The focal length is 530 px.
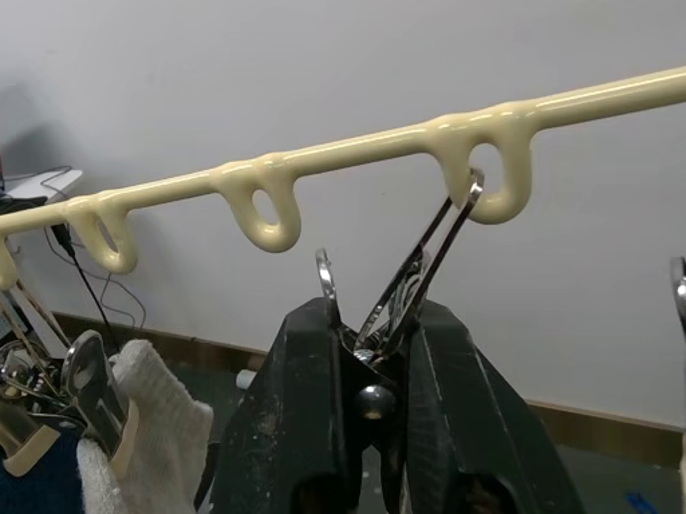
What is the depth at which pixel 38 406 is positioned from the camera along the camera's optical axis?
13.1 cm

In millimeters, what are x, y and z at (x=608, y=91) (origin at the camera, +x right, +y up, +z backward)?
(40, 25, -80)

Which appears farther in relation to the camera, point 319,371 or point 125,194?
point 125,194

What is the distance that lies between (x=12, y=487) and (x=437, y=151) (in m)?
0.14

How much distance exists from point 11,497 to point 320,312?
0.357 feet

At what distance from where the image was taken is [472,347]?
7.8 cm

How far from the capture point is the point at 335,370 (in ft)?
0.24

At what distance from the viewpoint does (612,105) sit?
0.08 metres

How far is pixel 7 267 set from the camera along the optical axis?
0.12m

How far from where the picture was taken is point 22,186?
98.7 centimetres

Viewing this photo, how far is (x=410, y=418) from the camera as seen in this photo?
7.9cm

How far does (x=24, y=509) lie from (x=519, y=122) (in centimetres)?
15.3

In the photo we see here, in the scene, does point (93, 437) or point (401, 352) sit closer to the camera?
point (401, 352)

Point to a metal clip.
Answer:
[403,289]

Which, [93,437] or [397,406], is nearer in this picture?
[397,406]

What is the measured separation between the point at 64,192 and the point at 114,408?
3.095 ft

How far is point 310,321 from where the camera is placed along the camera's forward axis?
84mm

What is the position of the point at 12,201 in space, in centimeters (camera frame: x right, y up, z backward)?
(-61.0, 10.3, -93.0)
